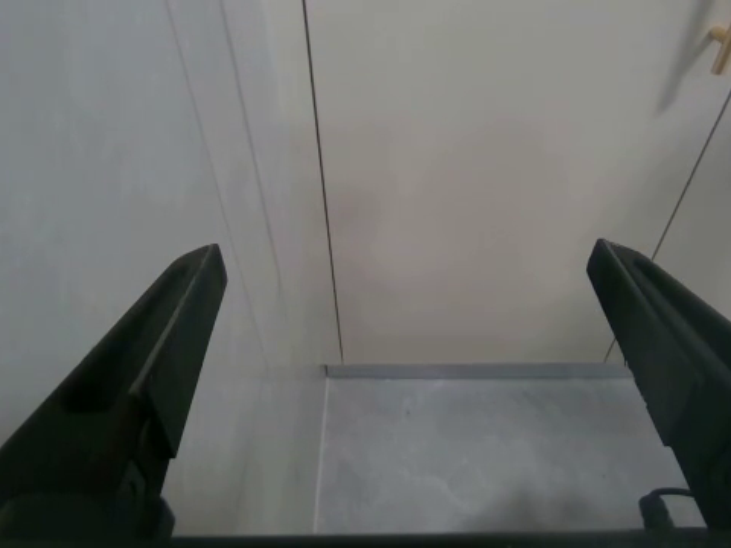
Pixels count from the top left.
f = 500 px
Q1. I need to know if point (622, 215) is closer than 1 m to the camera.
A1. yep

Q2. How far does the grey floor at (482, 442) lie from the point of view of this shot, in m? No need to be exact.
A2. about 0.76 m

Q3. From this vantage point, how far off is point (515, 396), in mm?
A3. about 813 mm

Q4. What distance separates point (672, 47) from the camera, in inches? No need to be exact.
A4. about 17 in

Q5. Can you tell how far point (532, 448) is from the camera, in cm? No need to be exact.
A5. about 75 cm

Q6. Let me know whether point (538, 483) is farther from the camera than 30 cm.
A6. yep

